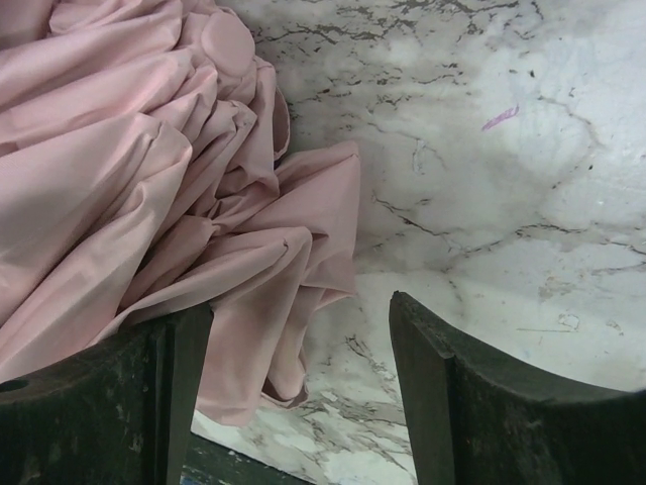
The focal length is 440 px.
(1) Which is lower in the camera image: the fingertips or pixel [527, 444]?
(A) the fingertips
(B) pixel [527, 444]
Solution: B
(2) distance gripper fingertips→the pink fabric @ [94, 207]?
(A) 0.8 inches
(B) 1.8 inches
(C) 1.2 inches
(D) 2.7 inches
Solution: D
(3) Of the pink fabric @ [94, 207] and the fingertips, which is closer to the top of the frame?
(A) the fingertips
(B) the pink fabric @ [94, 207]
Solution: B
